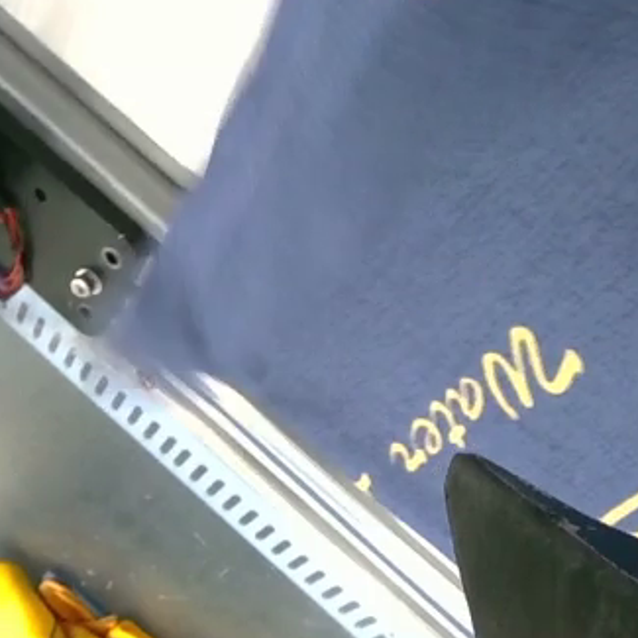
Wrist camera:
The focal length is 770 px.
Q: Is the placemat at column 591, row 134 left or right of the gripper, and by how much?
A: 9.6 cm to the right
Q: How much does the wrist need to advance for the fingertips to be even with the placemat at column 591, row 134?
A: 8.9 cm
